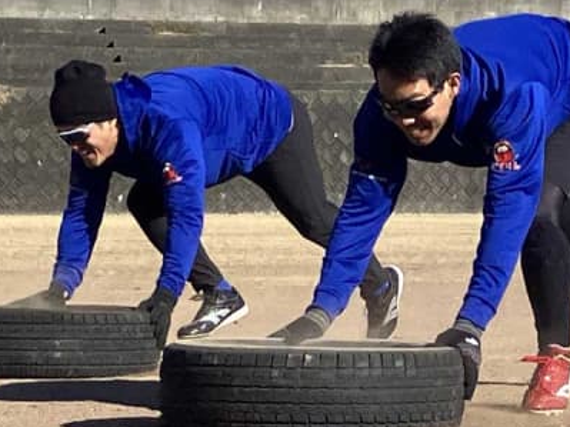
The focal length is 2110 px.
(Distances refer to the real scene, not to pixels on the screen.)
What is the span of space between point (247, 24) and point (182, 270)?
20.9m

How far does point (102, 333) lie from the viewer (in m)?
8.55

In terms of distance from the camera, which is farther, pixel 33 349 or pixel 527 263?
pixel 33 349

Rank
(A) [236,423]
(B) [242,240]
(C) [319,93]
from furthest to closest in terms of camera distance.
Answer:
(C) [319,93] > (B) [242,240] > (A) [236,423]

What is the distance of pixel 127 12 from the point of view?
2976 cm

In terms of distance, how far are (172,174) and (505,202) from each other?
2010mm

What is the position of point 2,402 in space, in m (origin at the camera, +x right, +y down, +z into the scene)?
(-1.05, 0.70, 7.88)

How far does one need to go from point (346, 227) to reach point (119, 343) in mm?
1953

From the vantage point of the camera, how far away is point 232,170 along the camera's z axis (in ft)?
30.4

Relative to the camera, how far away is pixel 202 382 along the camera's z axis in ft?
21.2

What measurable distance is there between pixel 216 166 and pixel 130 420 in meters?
2.08

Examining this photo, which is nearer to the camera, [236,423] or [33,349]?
[236,423]

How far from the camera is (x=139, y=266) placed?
1589cm

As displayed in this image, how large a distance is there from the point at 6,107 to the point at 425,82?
15359 millimetres

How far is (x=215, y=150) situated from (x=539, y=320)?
2.16 meters

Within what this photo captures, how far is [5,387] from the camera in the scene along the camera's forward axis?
27.8ft

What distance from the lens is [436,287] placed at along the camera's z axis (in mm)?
13849

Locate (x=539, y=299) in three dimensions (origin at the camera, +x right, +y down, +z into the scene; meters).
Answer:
(0.88, 0.30, 7.25)

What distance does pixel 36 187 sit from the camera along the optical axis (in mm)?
21371

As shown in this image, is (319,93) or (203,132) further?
(319,93)

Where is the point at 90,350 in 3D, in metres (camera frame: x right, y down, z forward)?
(-0.79, 0.56, 8.58)

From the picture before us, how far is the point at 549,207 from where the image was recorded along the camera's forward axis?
7256 mm

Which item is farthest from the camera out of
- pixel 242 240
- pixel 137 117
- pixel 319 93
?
pixel 319 93
